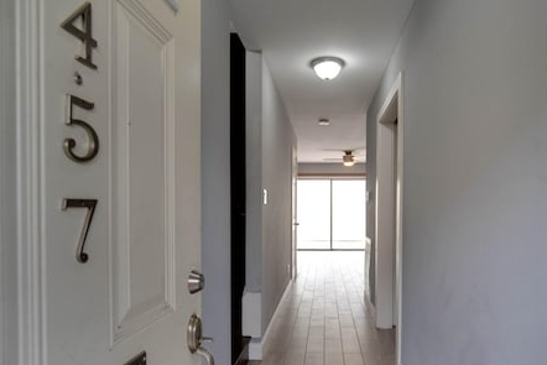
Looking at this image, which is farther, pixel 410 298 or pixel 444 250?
pixel 410 298

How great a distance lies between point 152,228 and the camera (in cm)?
69

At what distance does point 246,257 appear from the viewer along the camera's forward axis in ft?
9.50

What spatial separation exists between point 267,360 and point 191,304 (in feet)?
7.28

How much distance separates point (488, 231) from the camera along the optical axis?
3.63ft

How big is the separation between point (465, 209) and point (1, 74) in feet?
4.49

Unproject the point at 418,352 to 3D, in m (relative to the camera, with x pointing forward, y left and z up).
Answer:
(1.87, -0.83, -0.96)

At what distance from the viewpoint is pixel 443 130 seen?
158 centimetres

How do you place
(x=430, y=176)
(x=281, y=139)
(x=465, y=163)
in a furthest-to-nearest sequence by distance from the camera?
(x=281, y=139), (x=430, y=176), (x=465, y=163)

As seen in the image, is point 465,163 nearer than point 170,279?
No

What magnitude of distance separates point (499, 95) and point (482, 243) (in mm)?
487

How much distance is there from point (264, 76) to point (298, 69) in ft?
1.31

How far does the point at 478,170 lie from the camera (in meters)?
1.20

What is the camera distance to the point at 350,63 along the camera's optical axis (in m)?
3.19

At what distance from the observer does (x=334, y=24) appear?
2508 mm

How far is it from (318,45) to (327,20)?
1.27ft

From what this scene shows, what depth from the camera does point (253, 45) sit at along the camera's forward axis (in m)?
2.91

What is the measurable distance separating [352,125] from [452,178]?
415 cm

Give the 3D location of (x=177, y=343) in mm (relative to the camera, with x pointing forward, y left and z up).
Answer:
(756, 201, -344)

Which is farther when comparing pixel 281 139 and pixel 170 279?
pixel 281 139

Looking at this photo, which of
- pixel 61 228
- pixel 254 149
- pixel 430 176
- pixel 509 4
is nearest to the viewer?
pixel 61 228

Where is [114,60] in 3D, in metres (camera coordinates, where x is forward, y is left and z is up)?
(0.60, 0.24, 0.19)

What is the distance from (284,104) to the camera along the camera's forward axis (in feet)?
14.5
